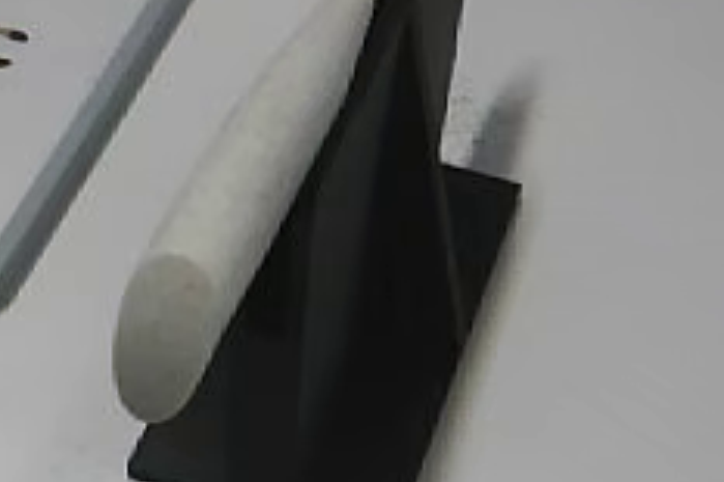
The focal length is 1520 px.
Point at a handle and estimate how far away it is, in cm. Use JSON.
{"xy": [259, 200], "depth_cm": 29.4}
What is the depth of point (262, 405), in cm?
38.8
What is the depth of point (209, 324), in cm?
27.3
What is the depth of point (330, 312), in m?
0.394
